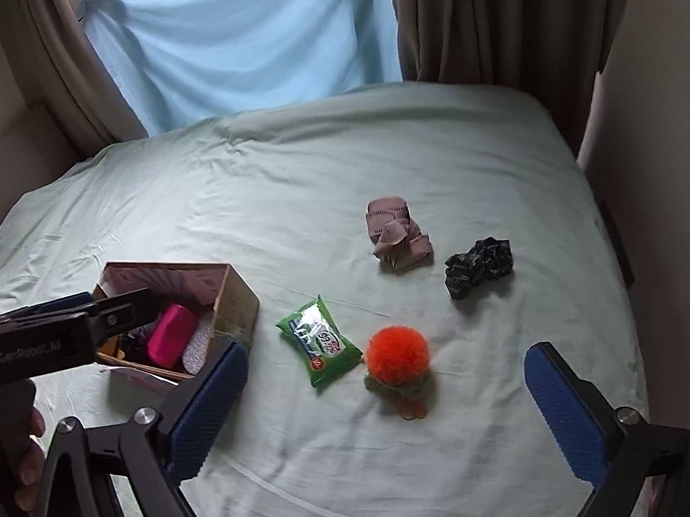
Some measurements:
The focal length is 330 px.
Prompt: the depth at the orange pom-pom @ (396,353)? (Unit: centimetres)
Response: I'd say 32.3 centimetres.

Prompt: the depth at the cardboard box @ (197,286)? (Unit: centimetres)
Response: I'd say 42.2 centimetres.

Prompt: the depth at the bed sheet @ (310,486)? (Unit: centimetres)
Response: I'd say 29.0 centimetres.

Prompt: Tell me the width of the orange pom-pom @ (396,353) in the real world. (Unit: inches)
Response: 2.6 inches, roughly.

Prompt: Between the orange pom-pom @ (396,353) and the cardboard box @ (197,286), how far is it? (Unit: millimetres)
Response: Just about 305 millimetres.

